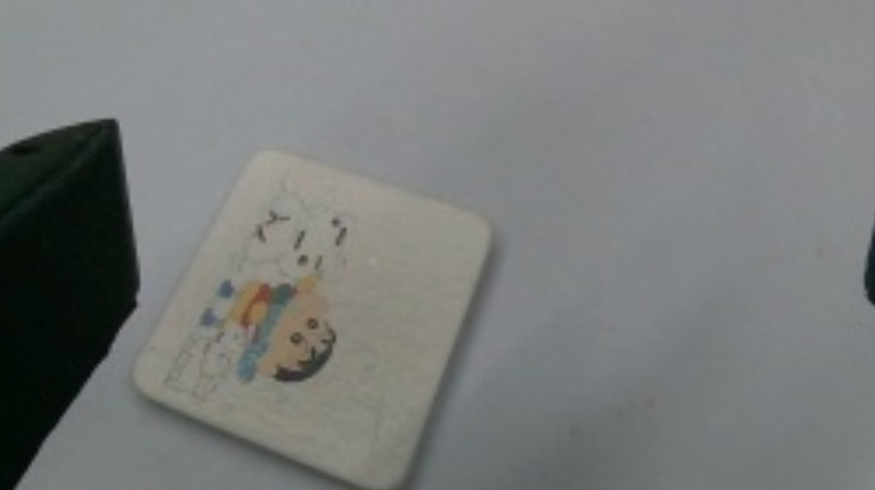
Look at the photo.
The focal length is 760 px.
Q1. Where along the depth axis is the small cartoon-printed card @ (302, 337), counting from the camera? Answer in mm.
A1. 149 millimetres or so.

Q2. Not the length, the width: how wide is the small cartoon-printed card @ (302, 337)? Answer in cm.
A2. 5.7 centimetres

